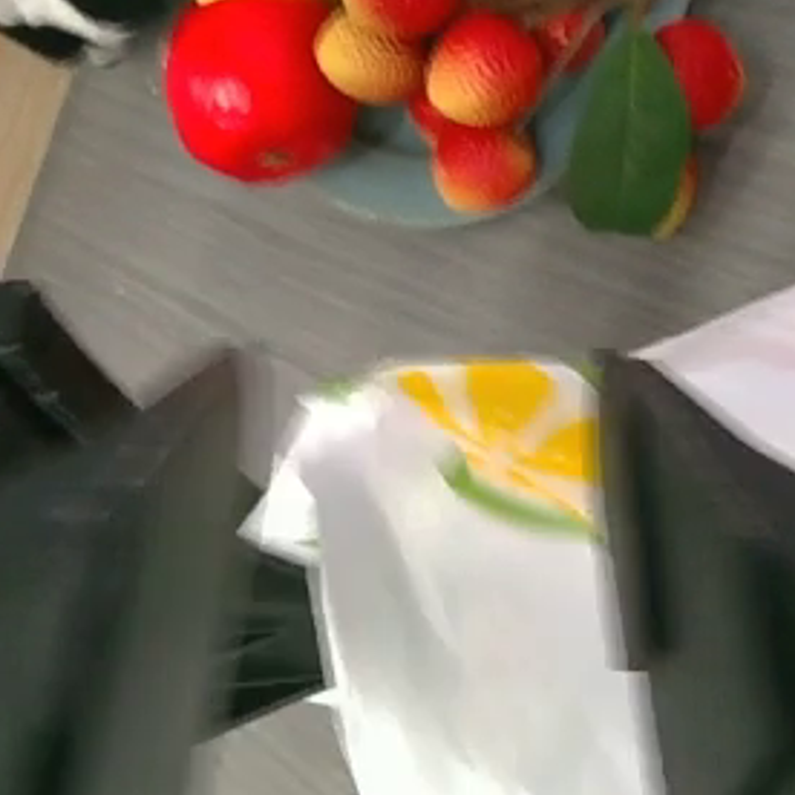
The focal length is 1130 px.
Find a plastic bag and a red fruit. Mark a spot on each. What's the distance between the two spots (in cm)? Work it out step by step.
Plastic bag: at (427, 689), depth ≈ 16.8 cm
Red fruit: at (260, 116), depth ≈ 41.8 cm
Offset in the image plane ≈ 13.1 cm
Depth offset = 41.8 - 16.8 = 25.0 cm
Straight-line distance = √(offset in the image plane² + depth offset²) = √(13.1² + 25.0²) = 28.2 cm
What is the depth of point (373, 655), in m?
0.171
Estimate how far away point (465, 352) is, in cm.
44.9
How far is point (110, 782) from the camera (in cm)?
8.4
